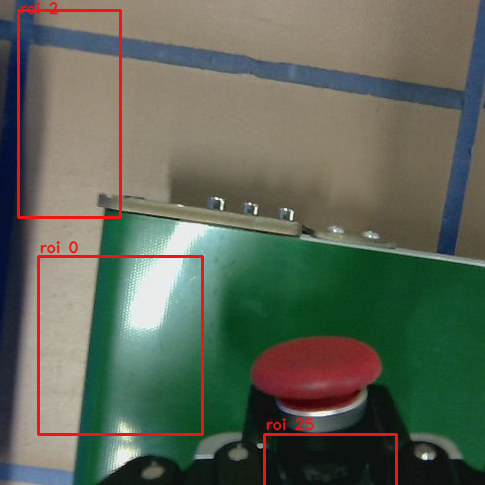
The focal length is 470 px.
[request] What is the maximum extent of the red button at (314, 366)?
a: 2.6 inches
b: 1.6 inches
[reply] b: 1.6 inches
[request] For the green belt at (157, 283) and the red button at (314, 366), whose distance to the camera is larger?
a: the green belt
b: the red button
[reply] a: the green belt
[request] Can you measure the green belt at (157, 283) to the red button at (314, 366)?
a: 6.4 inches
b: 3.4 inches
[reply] b: 3.4 inches
